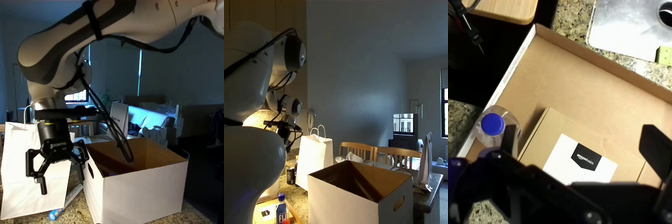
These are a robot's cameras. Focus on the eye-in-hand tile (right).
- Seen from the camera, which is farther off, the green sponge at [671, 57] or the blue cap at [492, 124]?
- the green sponge
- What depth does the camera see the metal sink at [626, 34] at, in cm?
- approx. 53.8 centimeters
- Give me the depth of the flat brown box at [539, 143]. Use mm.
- approx. 453 millimeters
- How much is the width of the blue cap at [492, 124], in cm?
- approx. 3.1 centimeters
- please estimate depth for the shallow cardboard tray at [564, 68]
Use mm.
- approx. 512 millimeters
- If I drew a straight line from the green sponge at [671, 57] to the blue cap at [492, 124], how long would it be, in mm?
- approx. 459 millimeters
